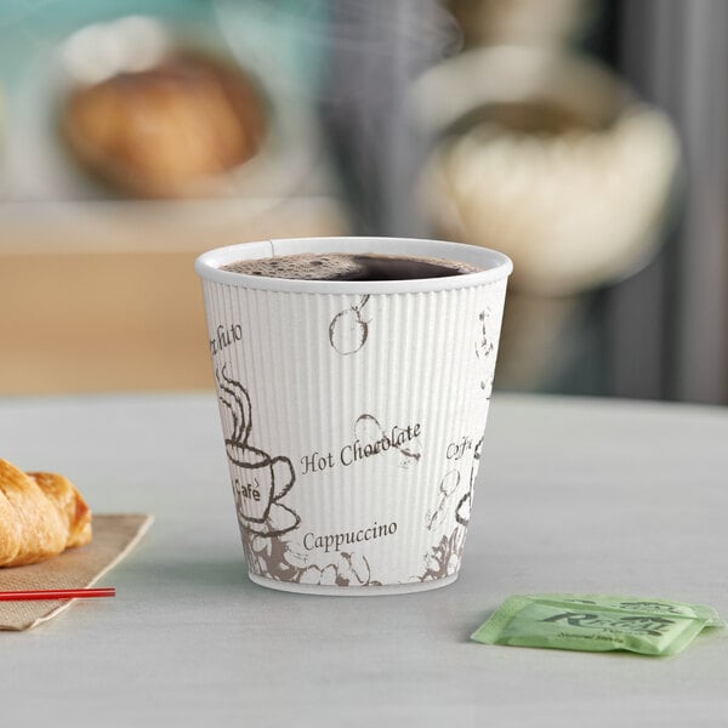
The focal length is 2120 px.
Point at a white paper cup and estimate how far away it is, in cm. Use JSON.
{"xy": [353, 413], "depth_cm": 56.4}
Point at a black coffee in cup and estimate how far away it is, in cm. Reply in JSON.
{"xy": [351, 267], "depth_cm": 58.5}
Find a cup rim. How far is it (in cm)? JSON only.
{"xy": [357, 246], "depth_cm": 61.2}
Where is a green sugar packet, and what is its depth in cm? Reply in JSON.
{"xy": [597, 624], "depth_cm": 53.4}
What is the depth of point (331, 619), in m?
0.547
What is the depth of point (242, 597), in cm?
56.6
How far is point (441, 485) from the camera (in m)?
0.579
